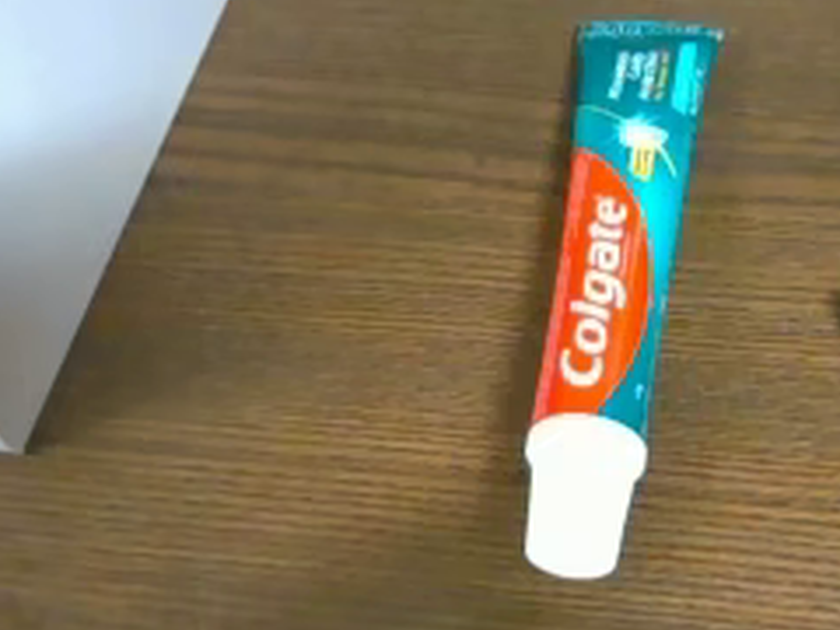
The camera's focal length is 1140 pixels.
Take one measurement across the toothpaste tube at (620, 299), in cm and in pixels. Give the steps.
Actual span ≈ 2.2 cm
Endpoints: (553, 291), (664, 305)
Span in the image = √((664 - 553)² + (305 - 291)²) = 112 px
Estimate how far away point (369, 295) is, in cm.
24.1
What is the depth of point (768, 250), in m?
0.245
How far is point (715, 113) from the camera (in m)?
0.269
